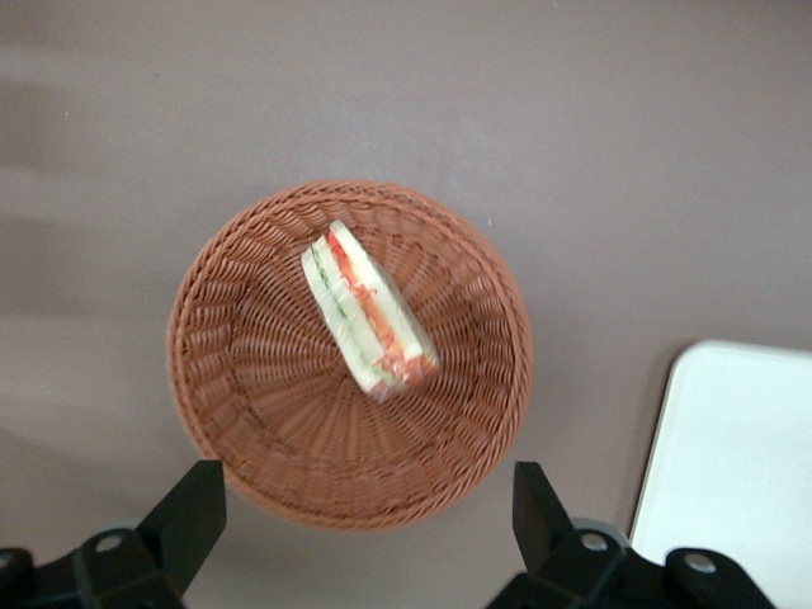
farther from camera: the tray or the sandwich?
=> the tray
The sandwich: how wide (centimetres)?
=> roughly 5.4 centimeters
